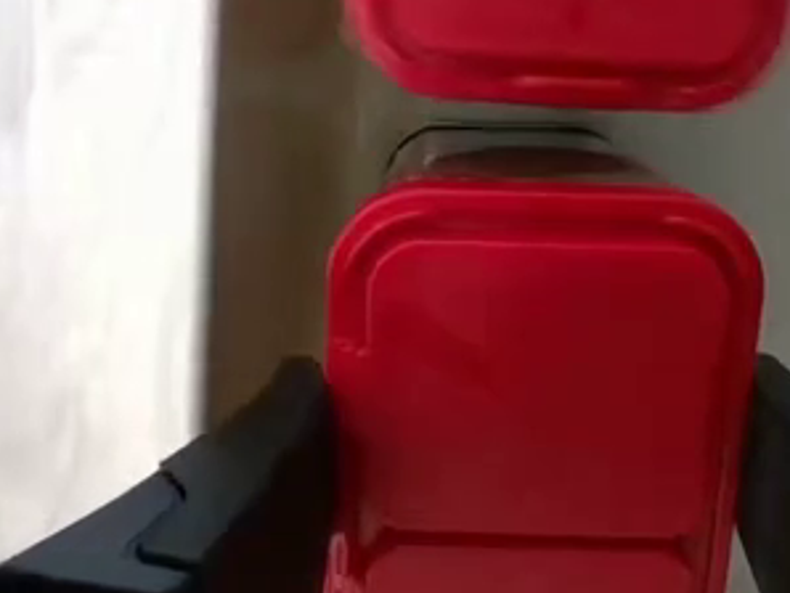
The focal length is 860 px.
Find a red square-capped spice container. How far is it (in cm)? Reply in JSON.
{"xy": [550, 284], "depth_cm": 8.9}
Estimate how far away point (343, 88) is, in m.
0.174
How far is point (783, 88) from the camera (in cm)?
17.0
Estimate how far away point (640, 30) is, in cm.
8.6
